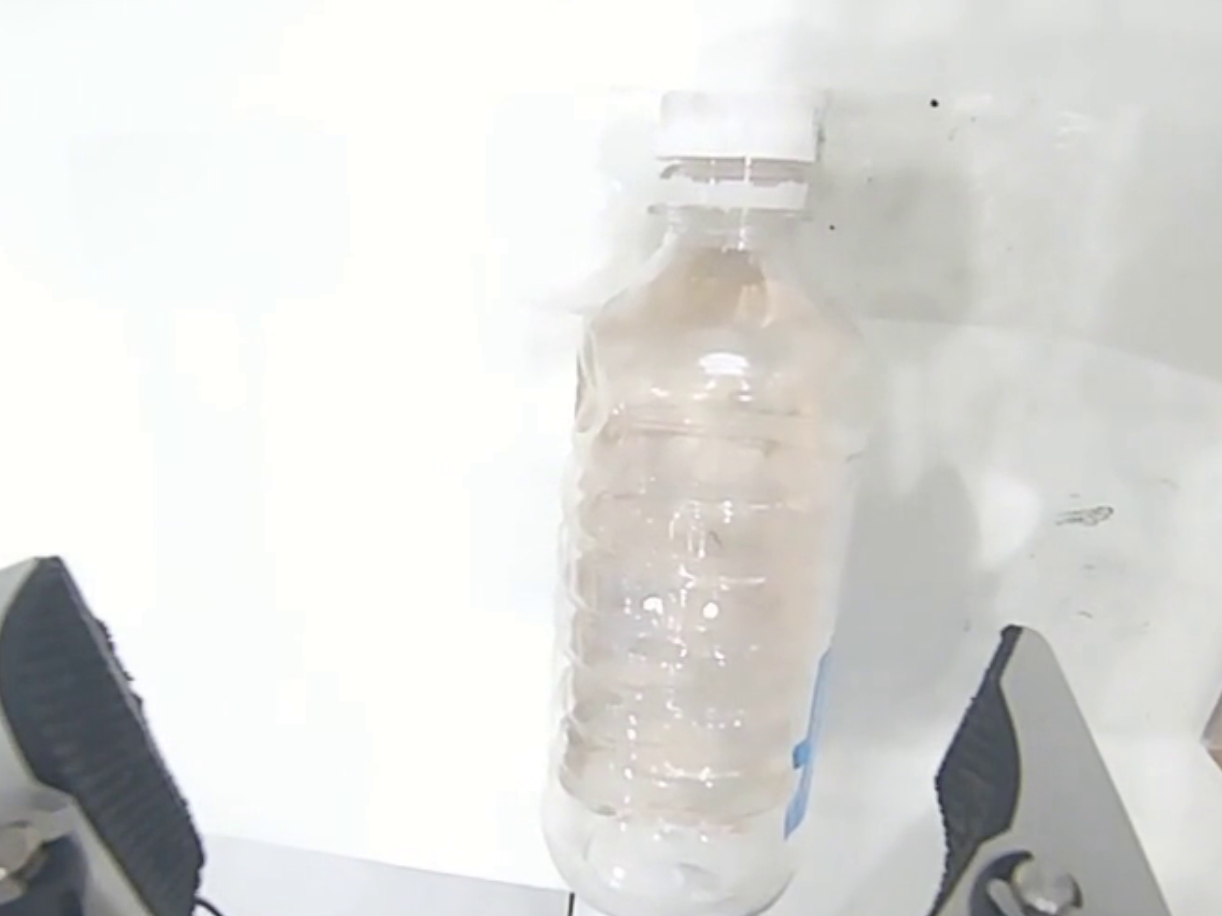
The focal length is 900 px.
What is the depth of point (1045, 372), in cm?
20.7
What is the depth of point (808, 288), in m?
0.189
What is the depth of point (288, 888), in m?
1.127
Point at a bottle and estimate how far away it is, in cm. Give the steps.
Location: (719, 387)
Edges: (568, 498), (847, 524)
Span in pixels = √((847 - 568)² + (524 - 498)²) = 280 px
Actual span ≈ 5.8 cm
Distance from the camera = focal length × actual span / span in pixels = 900 × 5.8 / 280 = 18.6 cm
